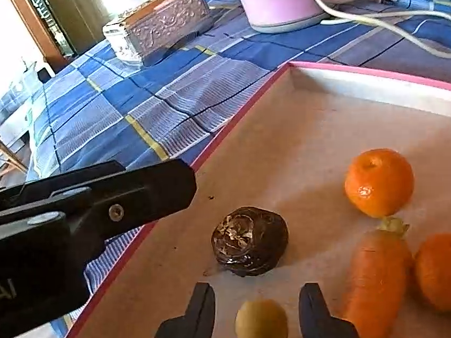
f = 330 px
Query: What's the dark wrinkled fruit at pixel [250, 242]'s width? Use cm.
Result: Around 4 cm, I'd say.
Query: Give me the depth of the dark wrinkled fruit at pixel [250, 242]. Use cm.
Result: The camera is 18 cm from the dark wrinkled fruit at pixel [250, 242].
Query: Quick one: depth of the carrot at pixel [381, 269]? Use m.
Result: I'd say 0.14 m.
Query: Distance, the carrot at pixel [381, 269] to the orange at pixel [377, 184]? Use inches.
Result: 2 in or so.
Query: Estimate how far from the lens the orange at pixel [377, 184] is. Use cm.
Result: About 17 cm from the camera.
